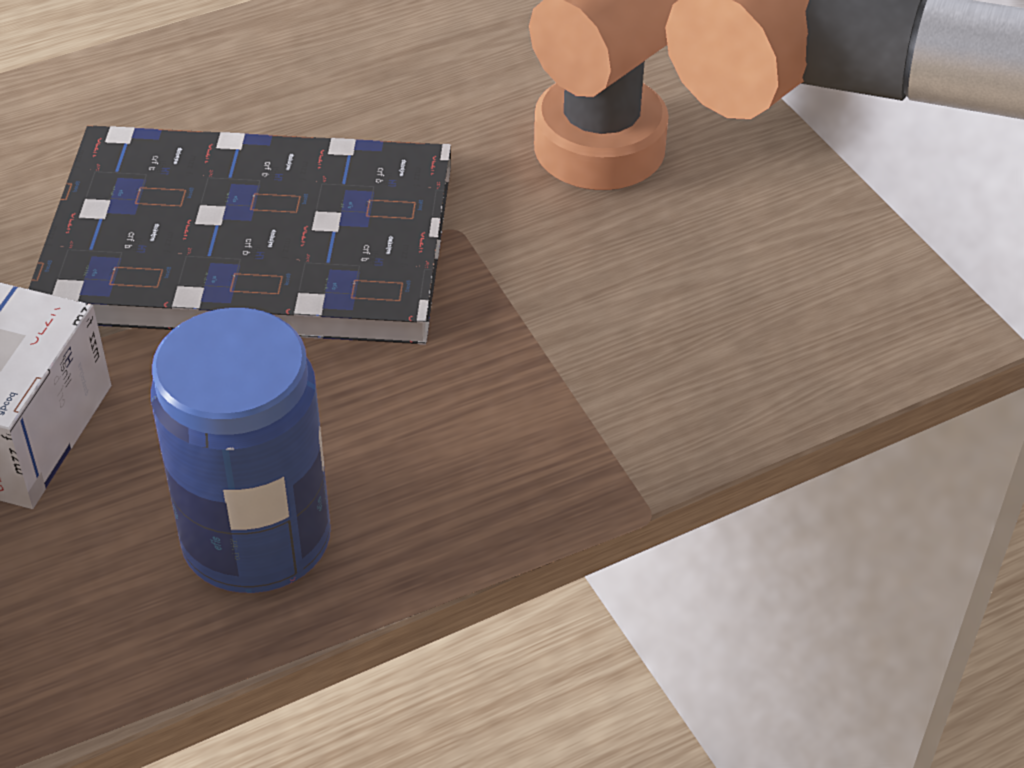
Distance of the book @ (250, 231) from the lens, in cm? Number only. 109.6
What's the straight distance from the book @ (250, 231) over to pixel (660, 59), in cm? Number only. 33.3
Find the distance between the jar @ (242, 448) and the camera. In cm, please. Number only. 84.5
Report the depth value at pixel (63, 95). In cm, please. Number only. 121.5
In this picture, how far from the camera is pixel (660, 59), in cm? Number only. 124.9
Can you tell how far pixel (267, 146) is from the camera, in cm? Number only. 115.1
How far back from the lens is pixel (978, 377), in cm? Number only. 104.7
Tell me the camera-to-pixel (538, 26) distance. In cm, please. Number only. 109.7
